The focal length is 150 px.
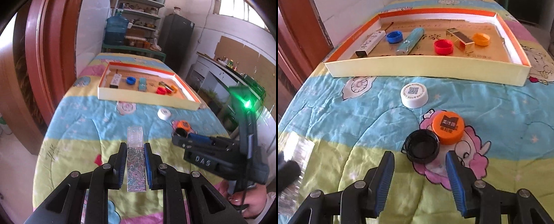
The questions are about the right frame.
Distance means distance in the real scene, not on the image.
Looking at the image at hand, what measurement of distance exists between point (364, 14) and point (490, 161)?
57.9 cm

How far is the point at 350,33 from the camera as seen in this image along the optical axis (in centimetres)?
37.7

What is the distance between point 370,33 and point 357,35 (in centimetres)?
5.2

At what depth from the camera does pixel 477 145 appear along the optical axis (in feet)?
0.425

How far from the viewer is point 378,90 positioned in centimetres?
19.3

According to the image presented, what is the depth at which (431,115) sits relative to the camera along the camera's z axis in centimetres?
15.7

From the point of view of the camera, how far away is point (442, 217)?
98mm

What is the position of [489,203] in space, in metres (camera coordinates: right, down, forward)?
(0.035, 0.044, 0.058)

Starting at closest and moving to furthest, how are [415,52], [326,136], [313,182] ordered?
[313,182] → [326,136] → [415,52]

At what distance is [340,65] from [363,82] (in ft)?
0.160

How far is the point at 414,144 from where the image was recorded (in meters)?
0.137

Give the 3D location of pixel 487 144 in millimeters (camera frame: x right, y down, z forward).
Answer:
(66, 30, 129)

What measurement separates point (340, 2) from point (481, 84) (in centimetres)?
44.0

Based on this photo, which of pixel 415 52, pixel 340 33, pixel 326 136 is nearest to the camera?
pixel 326 136

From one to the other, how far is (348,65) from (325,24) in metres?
0.219

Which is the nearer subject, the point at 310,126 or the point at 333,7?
the point at 310,126

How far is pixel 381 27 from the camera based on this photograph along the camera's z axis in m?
0.343

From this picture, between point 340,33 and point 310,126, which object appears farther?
point 340,33

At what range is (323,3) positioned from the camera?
0.260 meters

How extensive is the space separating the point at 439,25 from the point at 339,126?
0.286 m

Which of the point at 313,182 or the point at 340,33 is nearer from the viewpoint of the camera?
the point at 313,182

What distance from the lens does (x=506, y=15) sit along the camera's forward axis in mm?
345

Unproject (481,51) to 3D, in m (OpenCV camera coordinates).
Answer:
(0.104, -0.098, 0.217)
